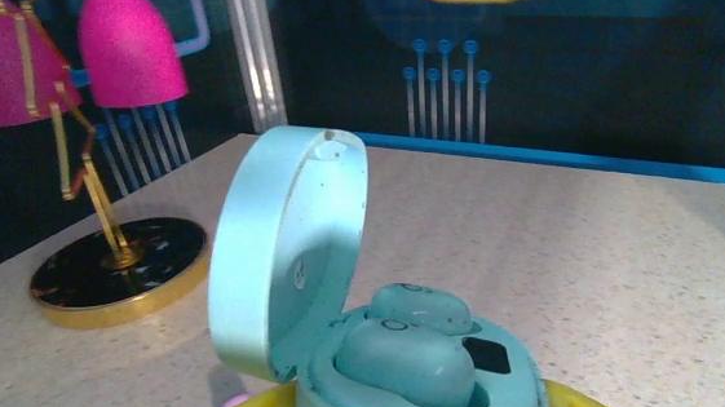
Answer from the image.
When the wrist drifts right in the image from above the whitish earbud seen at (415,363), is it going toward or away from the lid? away from
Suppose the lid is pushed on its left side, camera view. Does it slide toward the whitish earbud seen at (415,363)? yes
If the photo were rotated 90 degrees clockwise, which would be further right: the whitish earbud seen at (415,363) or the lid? the lid
